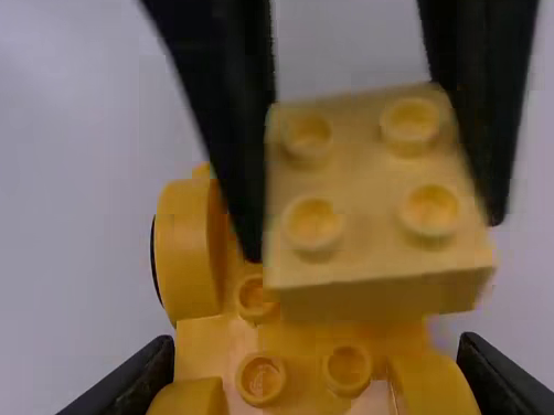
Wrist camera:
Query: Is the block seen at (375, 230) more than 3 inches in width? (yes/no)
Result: no
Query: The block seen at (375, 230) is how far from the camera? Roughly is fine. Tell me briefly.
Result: The estimated depth of the block seen at (375, 230) from the camera is 3 inches.
